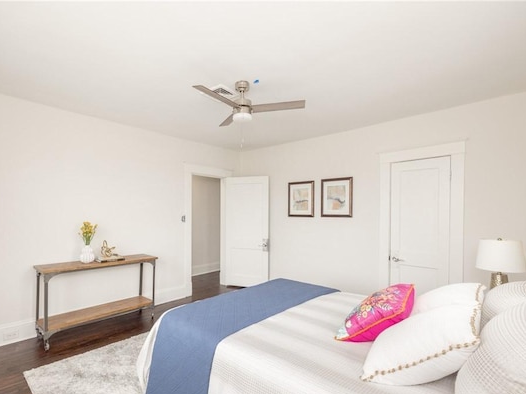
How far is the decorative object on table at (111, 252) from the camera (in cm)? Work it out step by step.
Opposite edges: (96, 257), (124, 257)
Actual size: about 34.9 cm
Apparent size = 124 - 96 = 28 px
Focal length: about 280 px
Depth = focal length * actual size / apparent size = 280 * 34.9 / 28 = 349.0 cm
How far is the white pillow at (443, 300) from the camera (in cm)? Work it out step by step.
Opposite edges: (414, 302), (484, 290)
Actual size: about 37.8 cm
Apparent size = sqrt((484 - 414)^2 + (302 - 290)^2) = 71 px
Depth = focal length * actual size / apparent size = 280 * 37.8 / 71 = 149.1 cm
